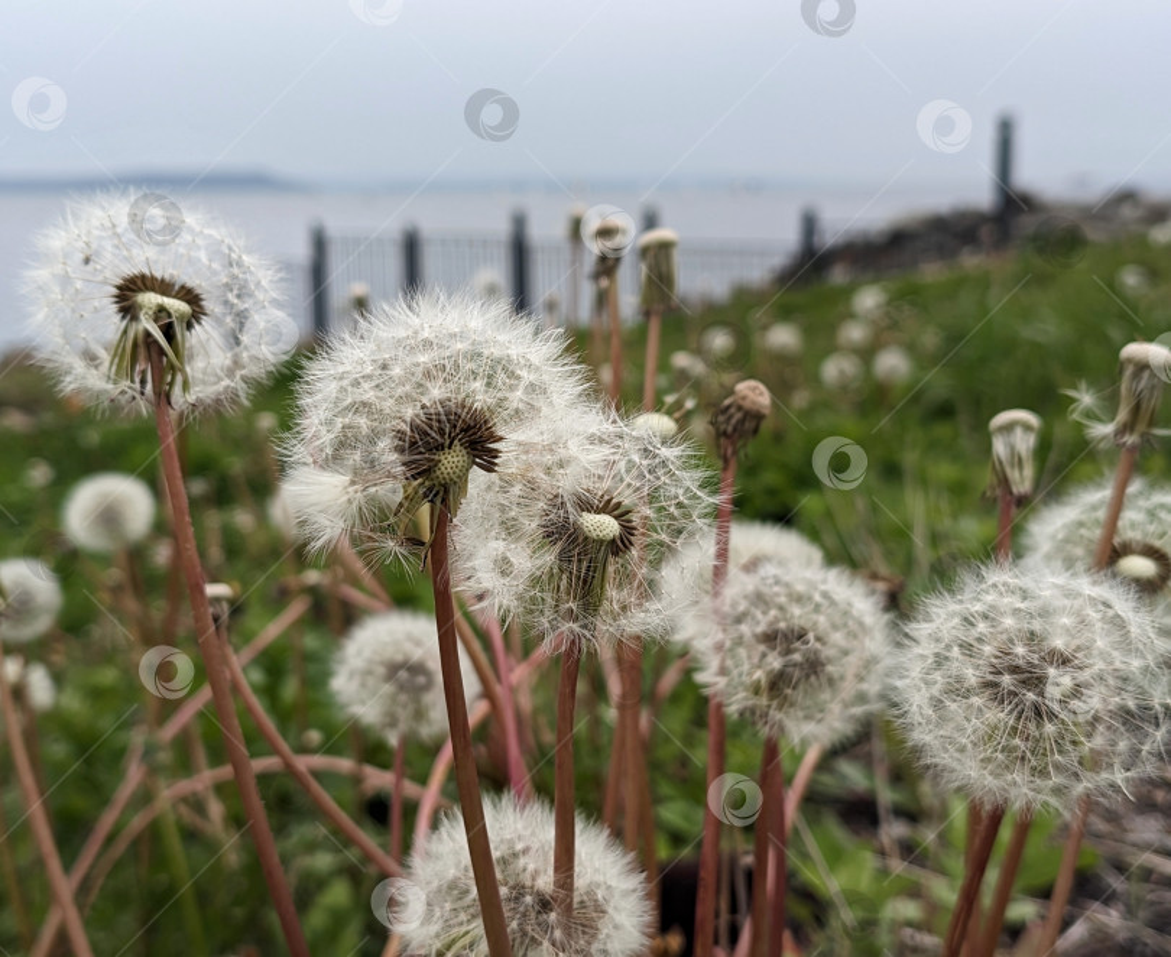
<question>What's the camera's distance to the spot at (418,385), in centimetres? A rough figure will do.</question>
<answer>24 cm.</answer>
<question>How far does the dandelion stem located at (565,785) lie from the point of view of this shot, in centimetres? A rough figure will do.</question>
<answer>25 cm.</answer>
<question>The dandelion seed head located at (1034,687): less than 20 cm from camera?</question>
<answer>No.</answer>
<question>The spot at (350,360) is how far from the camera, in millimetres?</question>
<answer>247 mm.</answer>
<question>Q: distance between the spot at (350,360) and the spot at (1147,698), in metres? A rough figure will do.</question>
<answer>0.14 m.</answer>
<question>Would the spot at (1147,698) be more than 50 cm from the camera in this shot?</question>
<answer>No.</answer>
